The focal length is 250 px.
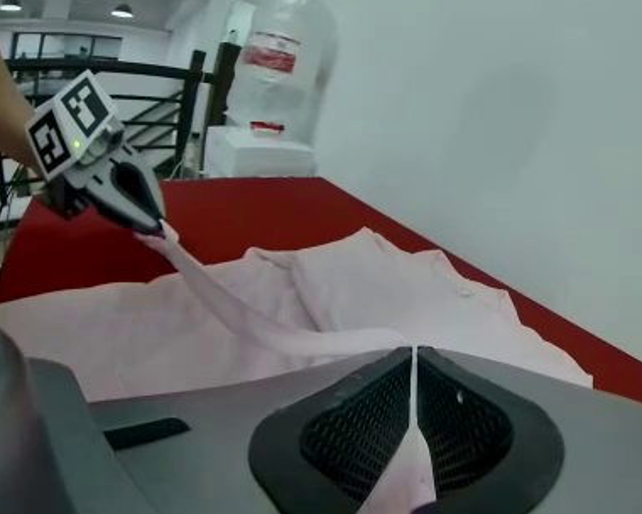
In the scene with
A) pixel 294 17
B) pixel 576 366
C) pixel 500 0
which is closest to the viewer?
pixel 576 366

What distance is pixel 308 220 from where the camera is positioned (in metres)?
0.57

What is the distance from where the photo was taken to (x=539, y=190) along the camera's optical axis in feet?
1.19

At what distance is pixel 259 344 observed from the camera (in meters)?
0.28

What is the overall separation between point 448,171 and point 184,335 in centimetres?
56.9

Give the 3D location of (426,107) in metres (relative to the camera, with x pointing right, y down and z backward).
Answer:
(0.238, -0.369, -0.520)

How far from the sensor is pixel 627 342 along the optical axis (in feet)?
0.86

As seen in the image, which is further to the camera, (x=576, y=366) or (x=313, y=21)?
(x=313, y=21)

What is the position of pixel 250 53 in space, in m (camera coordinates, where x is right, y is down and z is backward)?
(-0.245, -0.567, -0.636)

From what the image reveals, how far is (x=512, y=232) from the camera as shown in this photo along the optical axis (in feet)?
1.40

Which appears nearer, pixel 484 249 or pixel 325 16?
pixel 484 249

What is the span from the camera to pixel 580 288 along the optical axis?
0.33m

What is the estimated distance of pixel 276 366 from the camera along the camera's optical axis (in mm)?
259

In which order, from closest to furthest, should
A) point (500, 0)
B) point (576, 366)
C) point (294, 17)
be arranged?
point (576, 366) < point (500, 0) < point (294, 17)

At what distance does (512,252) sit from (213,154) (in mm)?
909

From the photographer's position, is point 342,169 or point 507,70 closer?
point 507,70

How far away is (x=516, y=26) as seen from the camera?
298 millimetres

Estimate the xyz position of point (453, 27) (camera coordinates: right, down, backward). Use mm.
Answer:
(272, -553, -408)

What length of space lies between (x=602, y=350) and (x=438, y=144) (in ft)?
1.92

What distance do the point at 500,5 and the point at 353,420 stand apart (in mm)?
740

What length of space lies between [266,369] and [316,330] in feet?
0.25

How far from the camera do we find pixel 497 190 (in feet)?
1.42

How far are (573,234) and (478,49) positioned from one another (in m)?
0.47
